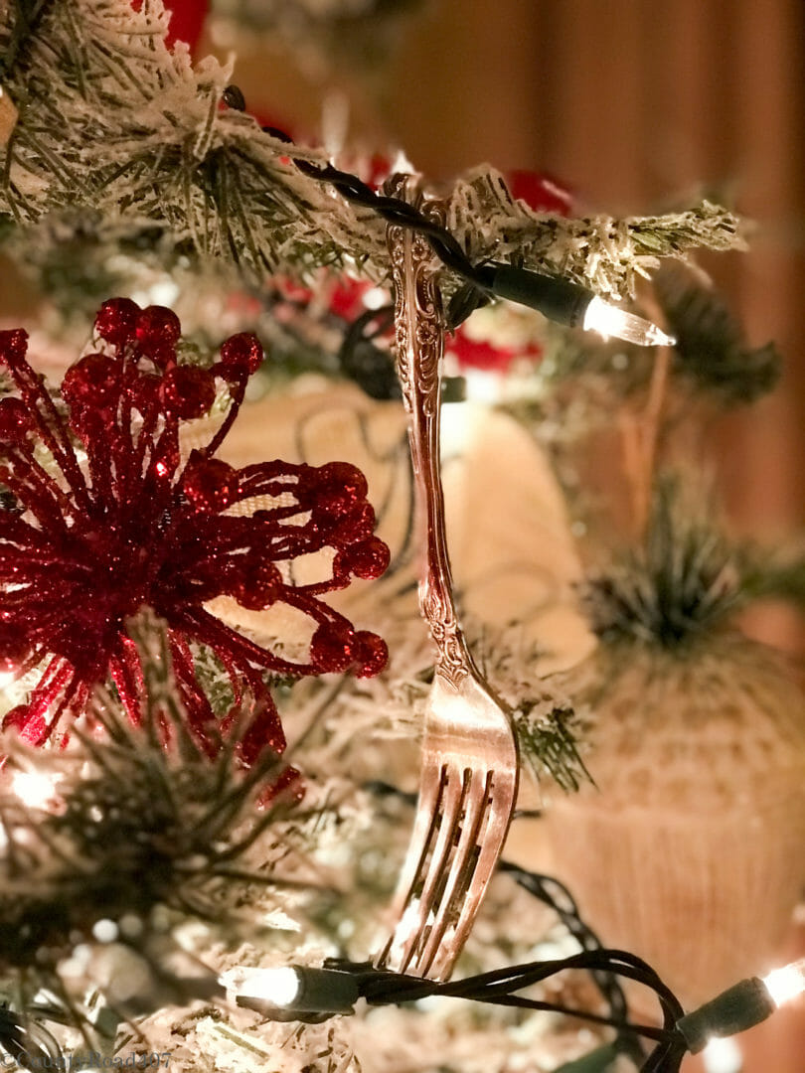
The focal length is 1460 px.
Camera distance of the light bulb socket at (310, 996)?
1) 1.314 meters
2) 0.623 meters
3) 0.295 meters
3
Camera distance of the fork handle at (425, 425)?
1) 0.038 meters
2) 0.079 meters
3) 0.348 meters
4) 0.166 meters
3
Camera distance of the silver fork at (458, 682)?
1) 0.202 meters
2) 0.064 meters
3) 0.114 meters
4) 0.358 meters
4
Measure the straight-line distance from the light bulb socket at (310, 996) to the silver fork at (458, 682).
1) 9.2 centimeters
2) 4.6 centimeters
1
